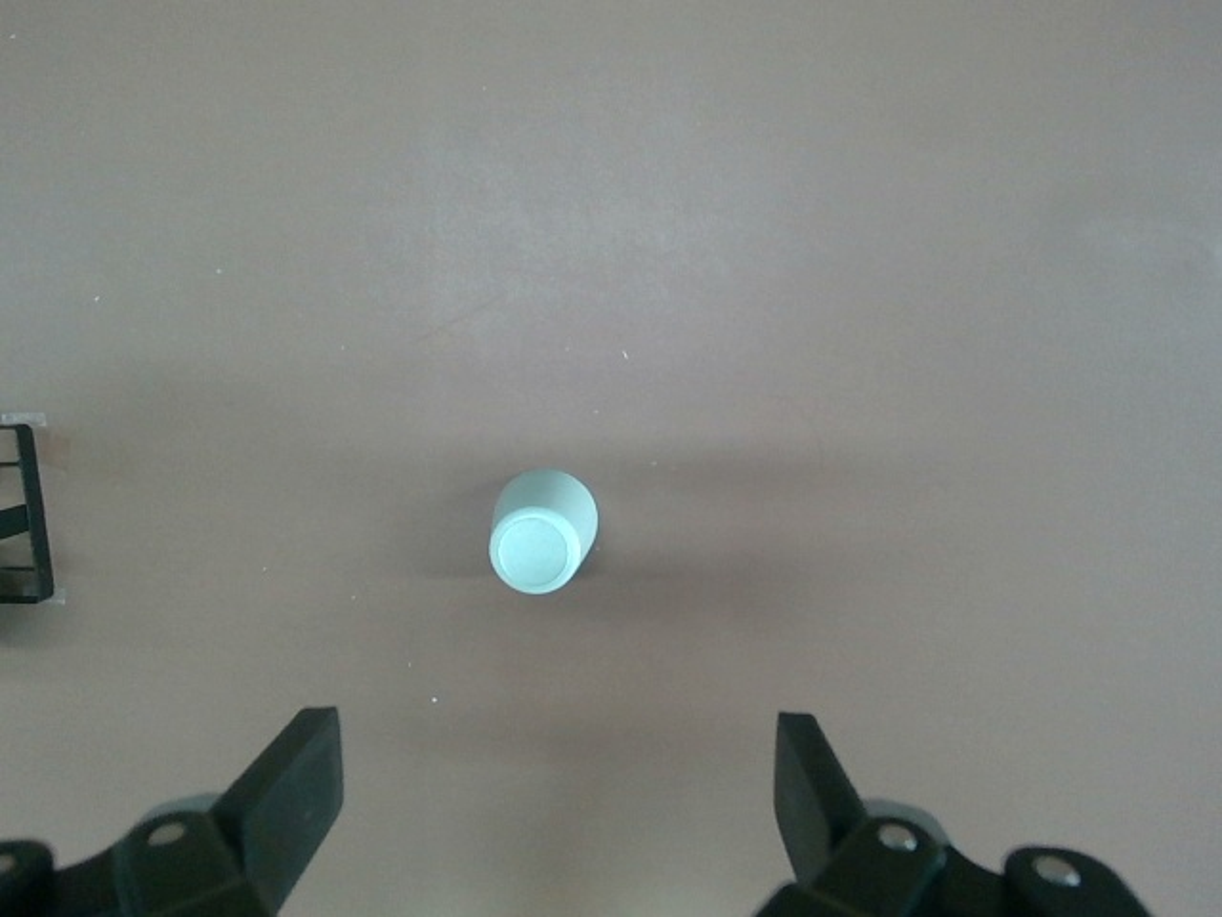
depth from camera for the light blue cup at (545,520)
It's about 0.452 m away.

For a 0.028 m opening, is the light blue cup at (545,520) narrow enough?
No.

